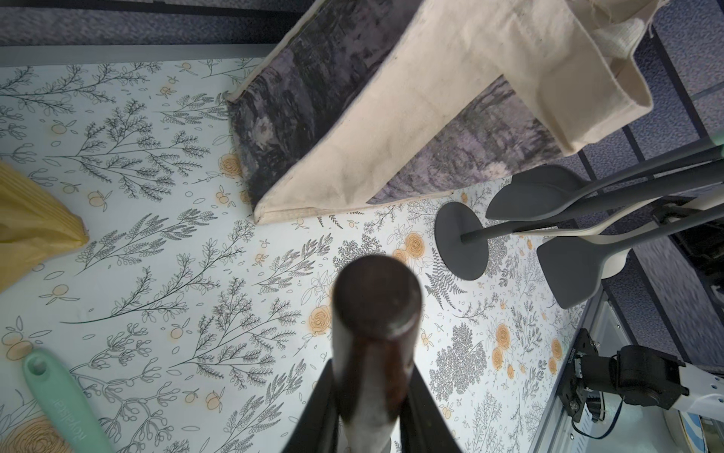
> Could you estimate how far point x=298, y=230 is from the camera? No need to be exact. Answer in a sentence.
Looking through the camera, point x=298, y=230 is about 32 cm away.
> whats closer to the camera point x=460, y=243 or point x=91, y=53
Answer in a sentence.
Checking point x=460, y=243 against point x=91, y=53, the one with less depth is point x=91, y=53.
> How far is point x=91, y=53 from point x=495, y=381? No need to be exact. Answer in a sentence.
Measured point to point, point x=91, y=53 and point x=495, y=381 are 66 cm apart.
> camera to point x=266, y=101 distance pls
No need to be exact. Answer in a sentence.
From the viewpoint of this photo, point x=266, y=101 is 30 cm away.
